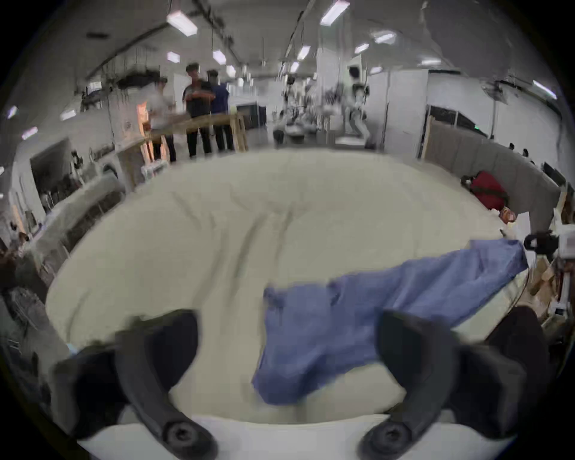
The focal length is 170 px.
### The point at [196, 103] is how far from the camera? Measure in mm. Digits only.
1705

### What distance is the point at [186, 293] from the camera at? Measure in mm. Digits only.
226

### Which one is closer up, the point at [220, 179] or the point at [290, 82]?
point at [220, 179]

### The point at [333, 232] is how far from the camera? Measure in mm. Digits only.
325

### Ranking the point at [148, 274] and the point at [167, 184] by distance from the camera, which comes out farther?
point at [167, 184]

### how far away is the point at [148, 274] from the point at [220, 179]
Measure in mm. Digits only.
452

